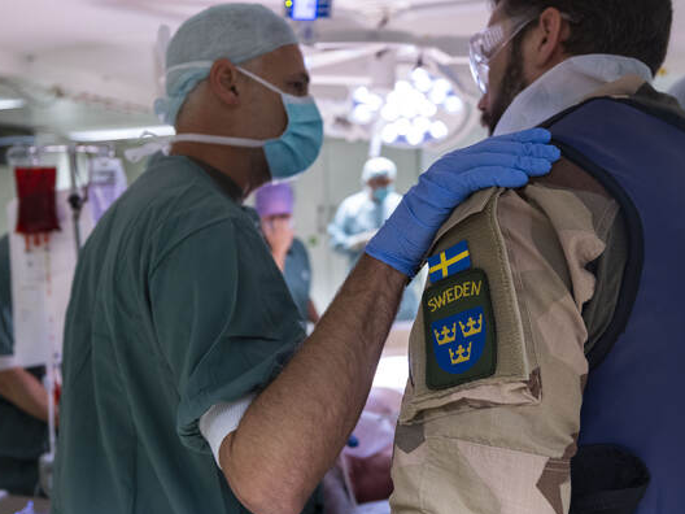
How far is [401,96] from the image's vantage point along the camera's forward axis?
2501mm

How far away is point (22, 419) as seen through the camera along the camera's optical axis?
95.1 inches

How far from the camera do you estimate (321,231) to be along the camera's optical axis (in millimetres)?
6470

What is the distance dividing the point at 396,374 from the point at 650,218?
1.87 m

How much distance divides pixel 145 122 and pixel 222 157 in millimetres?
4492

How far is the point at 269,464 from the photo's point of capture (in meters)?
0.83

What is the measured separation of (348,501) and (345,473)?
7 cm

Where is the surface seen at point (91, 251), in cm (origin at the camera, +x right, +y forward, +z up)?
(-44, 122, 1)

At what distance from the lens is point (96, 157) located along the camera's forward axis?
7.74 ft

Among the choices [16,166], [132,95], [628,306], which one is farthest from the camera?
[132,95]

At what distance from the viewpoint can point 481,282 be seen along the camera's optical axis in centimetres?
75

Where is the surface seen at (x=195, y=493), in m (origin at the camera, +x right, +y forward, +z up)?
(-0.23, 1.07, -0.37)

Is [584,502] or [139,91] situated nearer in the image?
[584,502]

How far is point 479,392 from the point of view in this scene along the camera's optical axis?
0.73 metres

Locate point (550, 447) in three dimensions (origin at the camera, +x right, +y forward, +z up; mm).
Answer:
(217, 719, -198)

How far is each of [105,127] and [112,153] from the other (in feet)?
11.7

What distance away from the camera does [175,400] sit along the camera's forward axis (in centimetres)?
105

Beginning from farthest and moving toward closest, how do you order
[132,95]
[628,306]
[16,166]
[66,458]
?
[132,95]
[16,166]
[66,458]
[628,306]

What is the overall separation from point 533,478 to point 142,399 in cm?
62

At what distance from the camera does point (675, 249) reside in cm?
77

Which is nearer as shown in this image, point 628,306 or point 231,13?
point 628,306

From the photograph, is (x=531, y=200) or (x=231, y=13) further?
(x=231, y=13)

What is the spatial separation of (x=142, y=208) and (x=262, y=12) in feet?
1.70
